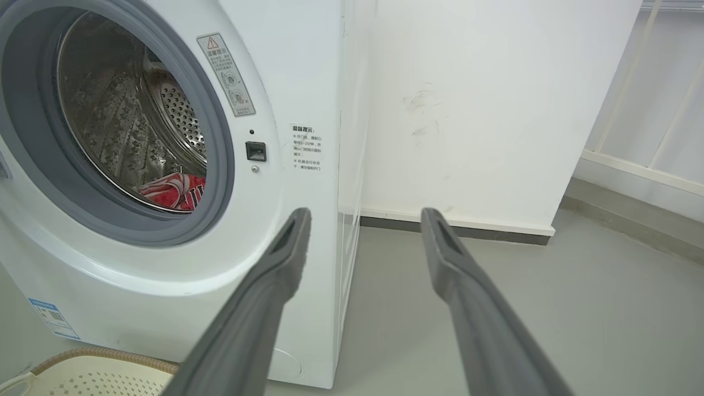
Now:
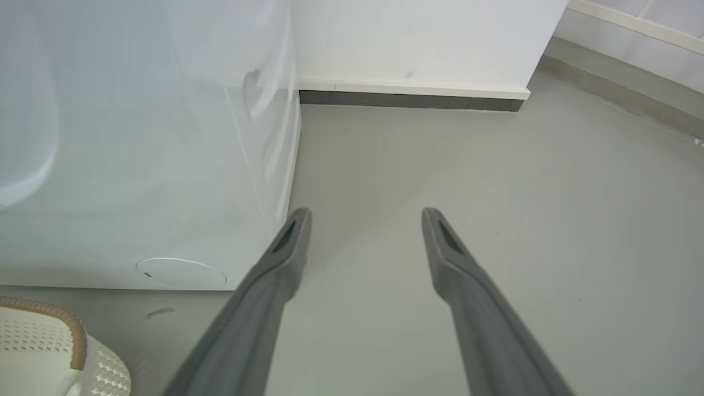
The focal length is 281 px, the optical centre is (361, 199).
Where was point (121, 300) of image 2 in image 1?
hidden
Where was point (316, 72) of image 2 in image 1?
[374, 204]
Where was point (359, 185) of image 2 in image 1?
[405, 301]
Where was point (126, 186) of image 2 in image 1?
hidden
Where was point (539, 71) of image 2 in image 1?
[564, 209]
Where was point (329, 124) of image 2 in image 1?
[381, 245]
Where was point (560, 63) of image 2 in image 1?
[583, 203]
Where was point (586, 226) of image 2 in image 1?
[619, 361]
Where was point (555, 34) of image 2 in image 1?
[577, 178]
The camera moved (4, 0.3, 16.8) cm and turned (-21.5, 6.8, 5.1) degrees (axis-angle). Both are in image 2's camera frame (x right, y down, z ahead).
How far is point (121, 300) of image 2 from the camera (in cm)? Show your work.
In image 1: hidden, so can't triangulate
Estimated depth ≈ 43.4 cm
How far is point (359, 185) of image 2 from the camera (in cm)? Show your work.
In image 1: (405, 301)
Lens distortion: small
Without the rotation = (405, 301) rotated by (21.5, -6.8, -5.1) degrees = (373, 188)
Shift in x = 373 - 359 = 14 px
Pixels from centre = 373 - 361 = 12 px
Depth = (focal length × move right - pixels from centre × move ahead) / shift = (281 × 4 - 12 × 16.8) / 14 = (1124 - 201.6) / 14 = 922.4 / 14 = 65.9 cm
